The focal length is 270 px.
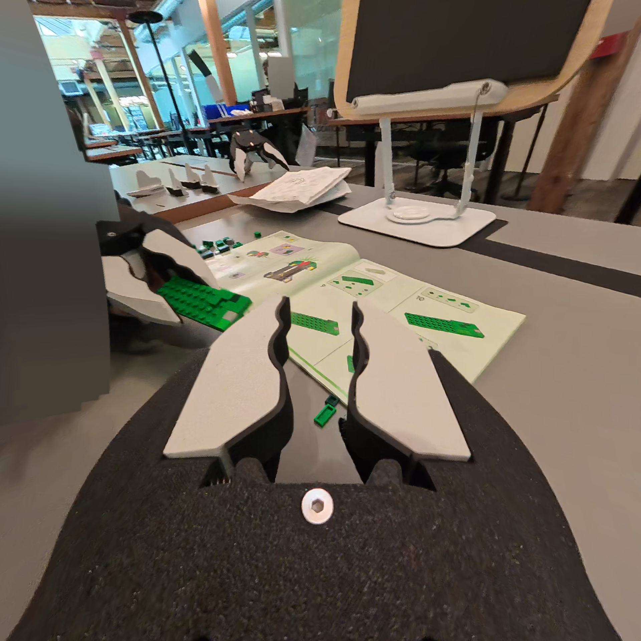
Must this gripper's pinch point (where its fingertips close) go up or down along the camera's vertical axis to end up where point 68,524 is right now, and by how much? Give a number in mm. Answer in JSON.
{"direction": "down", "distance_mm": 48}

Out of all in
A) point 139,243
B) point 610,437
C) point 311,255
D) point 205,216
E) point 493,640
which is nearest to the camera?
point 493,640

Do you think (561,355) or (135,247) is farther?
(135,247)

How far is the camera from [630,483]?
5.53 inches

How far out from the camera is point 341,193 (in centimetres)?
58.4

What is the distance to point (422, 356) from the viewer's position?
9.0 centimetres

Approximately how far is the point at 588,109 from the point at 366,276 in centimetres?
232.9

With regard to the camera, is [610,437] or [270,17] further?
[270,17]

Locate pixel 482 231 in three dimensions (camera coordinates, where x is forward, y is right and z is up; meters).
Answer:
(0.398, 0.240, 0.131)

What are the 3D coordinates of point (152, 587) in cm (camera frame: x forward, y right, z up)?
(4.0, -2.5, -4.0)

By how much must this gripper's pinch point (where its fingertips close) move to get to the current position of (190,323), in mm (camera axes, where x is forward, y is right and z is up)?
(150, -143, -13)

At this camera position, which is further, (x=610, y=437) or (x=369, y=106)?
(x=369, y=106)

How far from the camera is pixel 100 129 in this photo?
481.8cm

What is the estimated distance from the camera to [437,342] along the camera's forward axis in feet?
0.757

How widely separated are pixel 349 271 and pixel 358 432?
0.285 metres

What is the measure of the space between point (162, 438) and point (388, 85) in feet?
1.616

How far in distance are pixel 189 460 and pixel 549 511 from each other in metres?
0.075

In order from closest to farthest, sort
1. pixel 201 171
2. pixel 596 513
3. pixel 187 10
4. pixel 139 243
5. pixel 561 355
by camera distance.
pixel 596 513, pixel 561 355, pixel 139 243, pixel 201 171, pixel 187 10

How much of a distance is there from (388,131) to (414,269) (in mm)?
270

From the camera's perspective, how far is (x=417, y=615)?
0.125 feet

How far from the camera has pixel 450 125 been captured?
4.784ft

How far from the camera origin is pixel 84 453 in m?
0.187

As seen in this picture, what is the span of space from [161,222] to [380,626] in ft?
1.018

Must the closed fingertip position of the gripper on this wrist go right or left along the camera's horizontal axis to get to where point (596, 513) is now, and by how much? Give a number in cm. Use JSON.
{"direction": "right", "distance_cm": 13.6}

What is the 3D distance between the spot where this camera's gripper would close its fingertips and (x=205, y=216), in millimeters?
584

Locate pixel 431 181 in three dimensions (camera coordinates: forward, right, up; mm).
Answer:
(3071, 1264, 1588)

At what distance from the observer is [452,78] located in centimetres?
31.8
